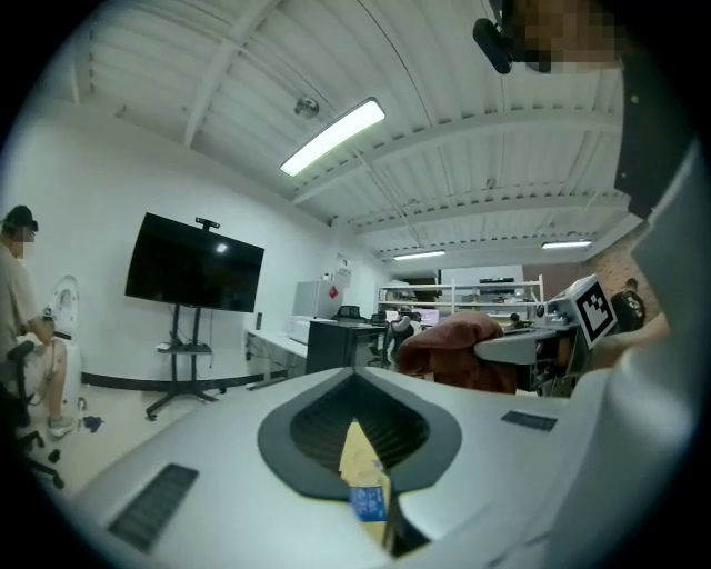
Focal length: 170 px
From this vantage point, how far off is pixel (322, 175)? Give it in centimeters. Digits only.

374.1

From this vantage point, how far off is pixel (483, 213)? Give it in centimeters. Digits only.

406.7

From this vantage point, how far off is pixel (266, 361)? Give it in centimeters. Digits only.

333.0

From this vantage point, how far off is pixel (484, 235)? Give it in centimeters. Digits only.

576.2

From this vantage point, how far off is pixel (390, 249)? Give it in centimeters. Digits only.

826.3

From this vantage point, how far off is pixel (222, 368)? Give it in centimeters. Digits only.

252.7

